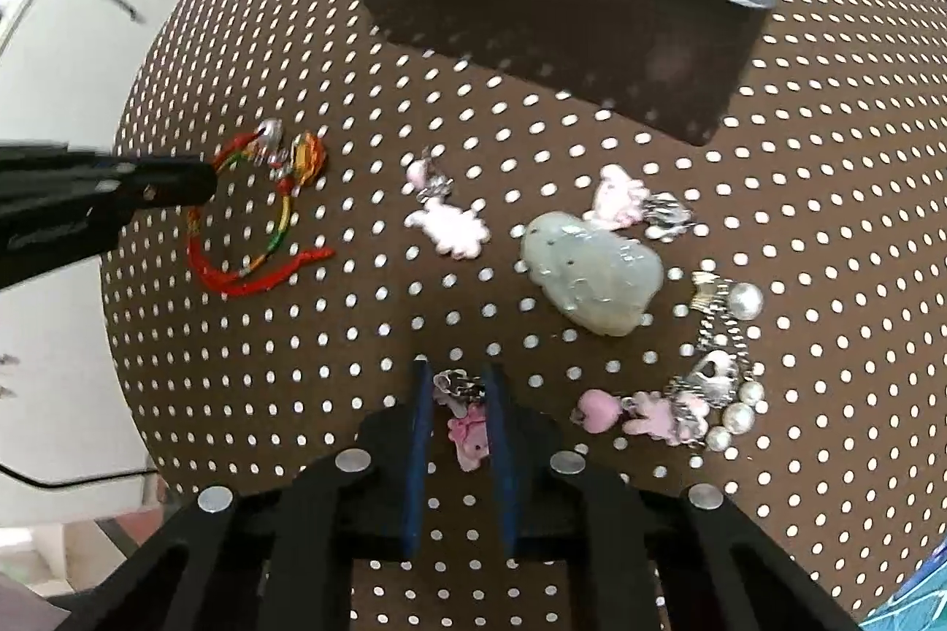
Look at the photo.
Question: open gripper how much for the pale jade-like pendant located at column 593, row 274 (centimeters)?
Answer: 2.8 centimeters

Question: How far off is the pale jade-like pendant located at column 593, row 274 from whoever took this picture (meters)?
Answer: 0.122 meters

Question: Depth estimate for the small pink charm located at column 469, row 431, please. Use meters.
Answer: 0.127 meters

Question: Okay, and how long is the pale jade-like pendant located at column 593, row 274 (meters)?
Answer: 0.042 meters

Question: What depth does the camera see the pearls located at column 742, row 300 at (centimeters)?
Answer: 11.6 centimeters

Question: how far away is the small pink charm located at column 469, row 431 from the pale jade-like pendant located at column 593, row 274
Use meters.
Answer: 0.058 meters

